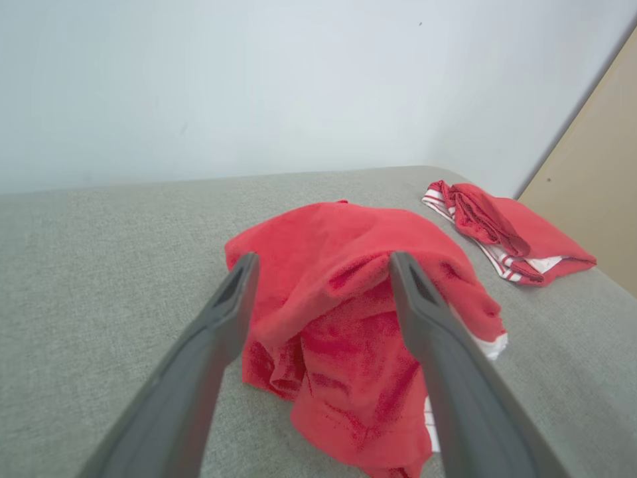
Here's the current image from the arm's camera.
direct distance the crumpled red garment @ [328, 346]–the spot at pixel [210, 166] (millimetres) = 432
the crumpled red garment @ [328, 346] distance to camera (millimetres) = 148
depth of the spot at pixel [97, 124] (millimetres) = 392
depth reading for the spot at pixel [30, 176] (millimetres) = 384
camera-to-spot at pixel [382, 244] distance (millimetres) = 123
